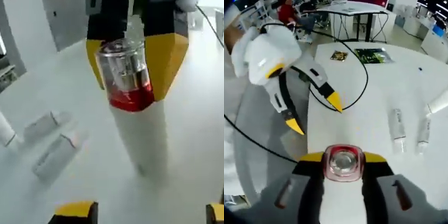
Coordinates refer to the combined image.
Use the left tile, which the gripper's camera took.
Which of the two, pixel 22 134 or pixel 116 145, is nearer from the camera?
pixel 116 145

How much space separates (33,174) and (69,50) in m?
0.977

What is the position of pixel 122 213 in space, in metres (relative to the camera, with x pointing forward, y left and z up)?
(0.171, -0.007, -0.120)

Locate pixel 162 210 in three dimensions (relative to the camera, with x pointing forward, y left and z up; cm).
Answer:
(15.8, -5.3, -11.2)

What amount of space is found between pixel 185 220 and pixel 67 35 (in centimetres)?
352.9

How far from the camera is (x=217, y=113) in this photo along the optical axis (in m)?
0.246

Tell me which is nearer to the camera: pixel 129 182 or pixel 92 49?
pixel 92 49

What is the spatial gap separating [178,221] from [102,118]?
0.234 m

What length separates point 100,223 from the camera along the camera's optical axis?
0.550 ft

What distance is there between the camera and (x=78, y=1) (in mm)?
2470

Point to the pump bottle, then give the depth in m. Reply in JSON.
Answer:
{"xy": [134, 113], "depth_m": 0.129}

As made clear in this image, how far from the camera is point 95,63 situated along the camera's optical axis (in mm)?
141

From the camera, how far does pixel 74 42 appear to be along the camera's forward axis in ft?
10.124

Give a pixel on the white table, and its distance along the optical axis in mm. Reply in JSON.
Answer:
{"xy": [75, 98], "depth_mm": 435}

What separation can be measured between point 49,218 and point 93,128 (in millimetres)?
181

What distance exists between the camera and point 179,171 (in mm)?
190

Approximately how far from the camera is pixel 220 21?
59.6cm

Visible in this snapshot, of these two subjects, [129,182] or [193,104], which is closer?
[129,182]

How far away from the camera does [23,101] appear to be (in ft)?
1.887
